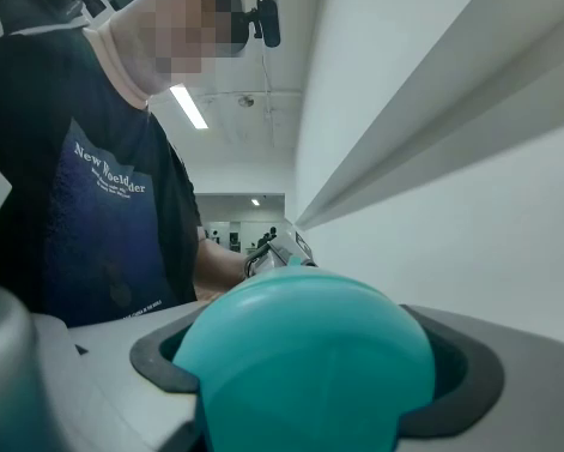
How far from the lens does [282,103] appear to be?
2.247 m

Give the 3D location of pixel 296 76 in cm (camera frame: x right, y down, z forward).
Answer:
(12.0, -176.7, 175.3)

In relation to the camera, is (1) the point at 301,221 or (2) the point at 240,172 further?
(2) the point at 240,172

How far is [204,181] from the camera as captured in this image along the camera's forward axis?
140.28 inches

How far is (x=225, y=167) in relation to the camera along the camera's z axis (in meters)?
3.580

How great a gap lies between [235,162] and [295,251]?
3.701 meters

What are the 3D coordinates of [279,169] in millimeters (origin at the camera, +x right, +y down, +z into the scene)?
(-61, -1130, 3540)

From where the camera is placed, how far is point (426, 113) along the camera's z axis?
301mm

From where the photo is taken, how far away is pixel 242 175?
3547mm

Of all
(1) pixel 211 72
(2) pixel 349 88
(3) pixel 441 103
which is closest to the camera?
(3) pixel 441 103

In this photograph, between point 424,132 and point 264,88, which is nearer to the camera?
point 424,132

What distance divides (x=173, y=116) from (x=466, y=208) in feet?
13.436

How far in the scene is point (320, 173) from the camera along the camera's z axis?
1.013m

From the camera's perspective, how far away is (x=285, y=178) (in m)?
3.519

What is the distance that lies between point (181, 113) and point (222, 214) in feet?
14.158

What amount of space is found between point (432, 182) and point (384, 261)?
35.5 cm

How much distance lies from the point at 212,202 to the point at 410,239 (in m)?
7.111

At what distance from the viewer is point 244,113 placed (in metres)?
2.720

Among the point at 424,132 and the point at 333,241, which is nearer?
the point at 424,132

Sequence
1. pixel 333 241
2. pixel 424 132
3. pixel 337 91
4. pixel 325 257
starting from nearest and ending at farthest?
pixel 424 132 → pixel 337 91 → pixel 333 241 → pixel 325 257

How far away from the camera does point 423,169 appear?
39.0 cm

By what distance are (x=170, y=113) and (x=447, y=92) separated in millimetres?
3919

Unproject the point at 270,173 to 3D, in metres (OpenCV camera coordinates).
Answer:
(-0.251, -1.049, 3.534)
